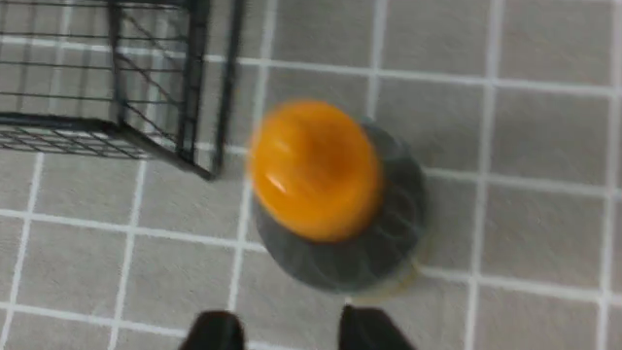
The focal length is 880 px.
Which is nearer to us in this shot, pixel [120, 261] or pixel [301, 277]? -> pixel [301, 277]
In three-dimensional space, how far apart are pixel [212, 257] and pixel [301, 277]? No need to be exact. Write numbers in words. -> eleven centimetres
Compute the depth of pixel [309, 17] in camera coordinates. No need to be exact. Write numbers in words. -> thirty-nine centimetres
What's the depth of pixel [212, 257] in this frame? No need to be exact. Write numbers in words. -> thirty-seven centimetres
Could you check if pixel [202, 20] is closer to the camera than 16 centimetres? -> nope
Quick one: depth of pixel [258, 329]? No need to be exact. Write numbers in words. -> thirty-six centimetres
Distance from pixel [258, 329] to pixel [447, 127]? No need to be exact. Write numbers in words. -> eleven centimetres
Work out how far pixel [447, 127] is from the camera's viewpoint. No need to be exact. Write numbers in words. -> thirty-seven centimetres
